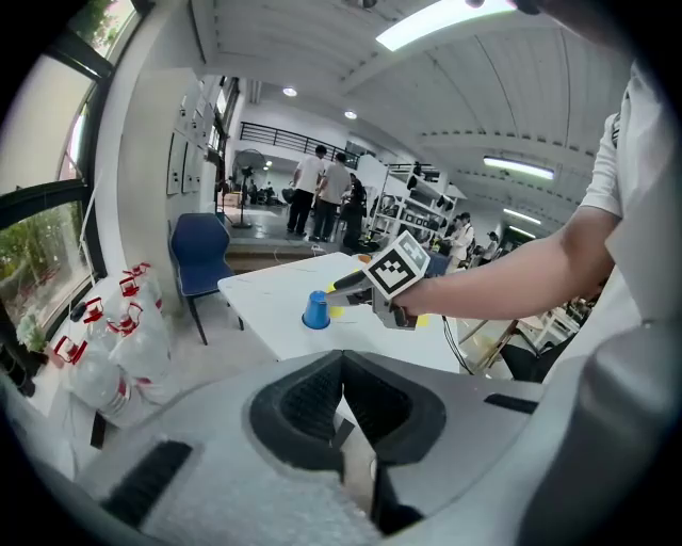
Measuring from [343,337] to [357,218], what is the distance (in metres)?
2.694

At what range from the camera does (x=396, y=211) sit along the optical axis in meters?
2.774

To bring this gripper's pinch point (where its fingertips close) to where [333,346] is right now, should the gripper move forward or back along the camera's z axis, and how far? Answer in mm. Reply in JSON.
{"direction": "forward", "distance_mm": 237}

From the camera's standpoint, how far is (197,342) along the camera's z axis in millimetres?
881

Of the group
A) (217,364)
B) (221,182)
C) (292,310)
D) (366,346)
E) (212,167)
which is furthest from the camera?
(221,182)

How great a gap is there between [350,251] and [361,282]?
262.6 centimetres

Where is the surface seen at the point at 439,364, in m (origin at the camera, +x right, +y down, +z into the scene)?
(0.256, 0.239, 0.346)

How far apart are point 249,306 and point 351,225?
2.600 meters

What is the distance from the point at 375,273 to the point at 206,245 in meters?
1.306

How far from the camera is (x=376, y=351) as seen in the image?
357 mm

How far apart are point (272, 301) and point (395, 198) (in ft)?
9.703

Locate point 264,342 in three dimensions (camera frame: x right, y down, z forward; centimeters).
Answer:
(-16.1, 15.0, 30.6)

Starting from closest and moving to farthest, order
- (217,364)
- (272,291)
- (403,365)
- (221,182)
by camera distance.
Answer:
1. (403,365)
2. (272,291)
3. (217,364)
4. (221,182)

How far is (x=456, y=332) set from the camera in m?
0.483

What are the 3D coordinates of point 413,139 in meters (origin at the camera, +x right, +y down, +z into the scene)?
(1.558, -2.850, 2.683)

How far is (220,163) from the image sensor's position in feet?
7.667

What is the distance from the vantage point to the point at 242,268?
1.811m

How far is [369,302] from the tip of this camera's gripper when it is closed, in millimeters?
177

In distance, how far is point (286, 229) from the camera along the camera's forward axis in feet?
11.129

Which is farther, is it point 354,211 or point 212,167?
point 354,211

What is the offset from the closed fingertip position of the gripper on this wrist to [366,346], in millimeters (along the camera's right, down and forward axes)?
(53, 126, 257)

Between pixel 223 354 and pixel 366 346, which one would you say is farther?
pixel 223 354

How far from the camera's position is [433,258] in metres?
2.415

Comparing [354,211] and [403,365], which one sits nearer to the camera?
[403,365]

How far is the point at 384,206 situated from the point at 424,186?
2.935 feet

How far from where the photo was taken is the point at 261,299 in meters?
0.427

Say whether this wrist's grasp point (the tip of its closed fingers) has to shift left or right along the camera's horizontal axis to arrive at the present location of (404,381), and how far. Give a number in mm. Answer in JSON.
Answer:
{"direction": "right", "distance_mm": 21}
